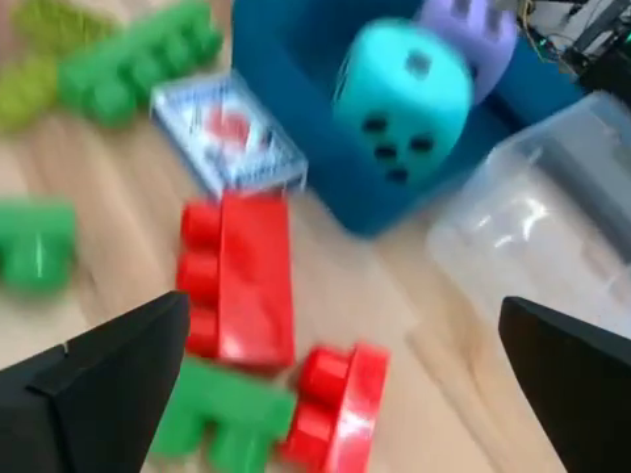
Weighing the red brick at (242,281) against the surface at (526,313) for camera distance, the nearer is the surface at (526,313).
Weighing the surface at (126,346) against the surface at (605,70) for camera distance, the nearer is the surface at (126,346).
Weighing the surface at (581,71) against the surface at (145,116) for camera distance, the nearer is the surface at (145,116).
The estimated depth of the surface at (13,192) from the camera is 228 millimeters.
